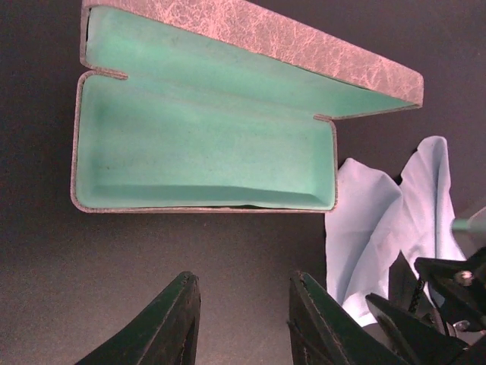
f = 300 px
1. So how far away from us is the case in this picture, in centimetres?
17.5 cm
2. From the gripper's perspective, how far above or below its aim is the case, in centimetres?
up: 4.1 cm
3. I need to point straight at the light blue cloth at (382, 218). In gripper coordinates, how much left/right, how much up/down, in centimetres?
right: 10.7 cm and down: 5.4 cm
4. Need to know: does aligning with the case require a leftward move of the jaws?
yes
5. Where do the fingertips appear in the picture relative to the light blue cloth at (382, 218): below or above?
below
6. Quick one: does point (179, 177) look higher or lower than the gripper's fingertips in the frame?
higher
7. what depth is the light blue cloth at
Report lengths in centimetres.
23.4 cm
